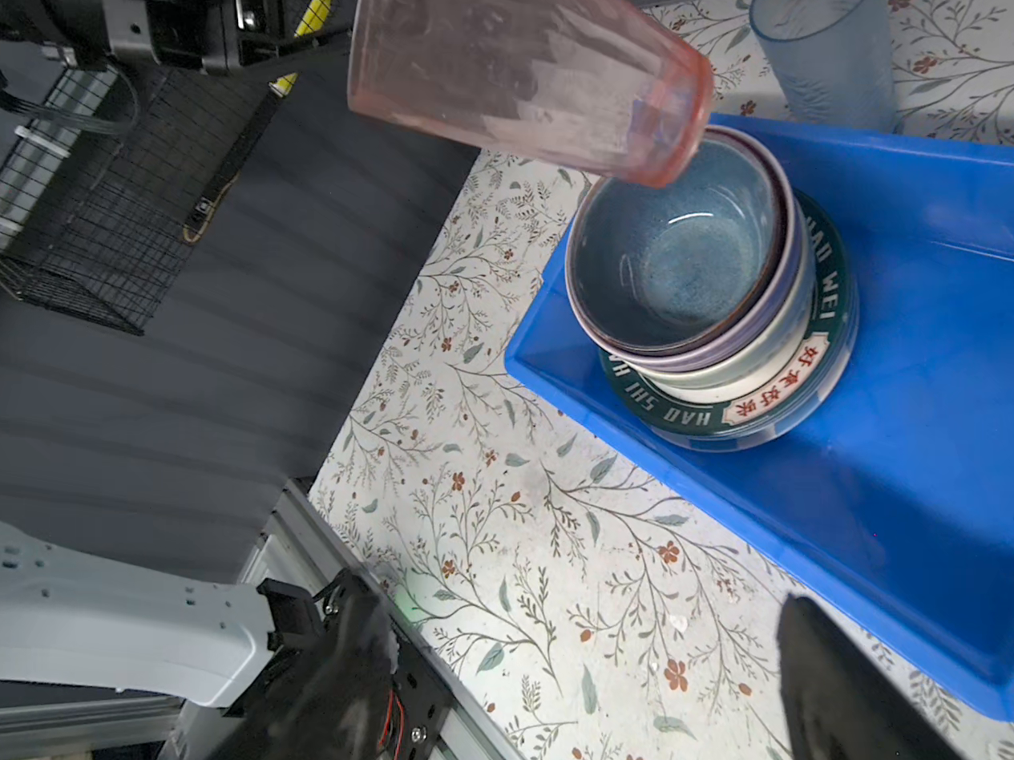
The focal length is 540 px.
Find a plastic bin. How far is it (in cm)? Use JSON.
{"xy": [980, 466], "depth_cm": 31.7}
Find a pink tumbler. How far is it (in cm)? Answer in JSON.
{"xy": [505, 55], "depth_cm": 19.9}
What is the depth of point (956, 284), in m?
0.361
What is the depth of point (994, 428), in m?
0.320
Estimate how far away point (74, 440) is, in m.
0.565
